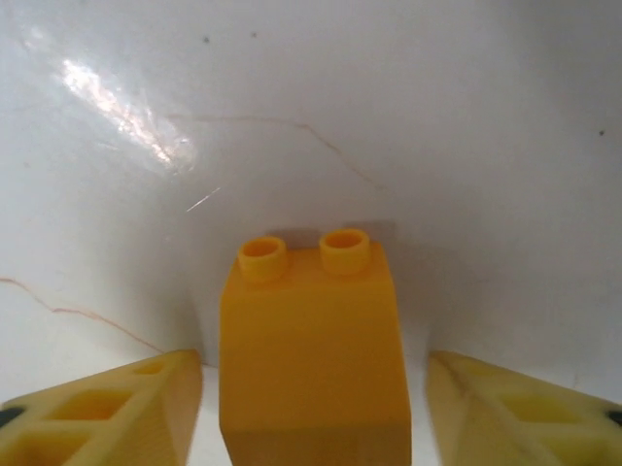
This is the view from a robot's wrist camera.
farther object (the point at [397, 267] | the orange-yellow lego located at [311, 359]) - the point at [397, 267]
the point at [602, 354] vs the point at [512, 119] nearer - the point at [512, 119]
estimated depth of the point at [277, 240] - 7.6 centimetres
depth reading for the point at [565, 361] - 9.7 centimetres
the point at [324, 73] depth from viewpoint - 6.7 centimetres
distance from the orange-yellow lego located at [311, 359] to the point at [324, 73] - 4.9 centimetres
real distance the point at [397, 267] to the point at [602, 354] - 6.0 centimetres
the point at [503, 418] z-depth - 6.1 centimetres
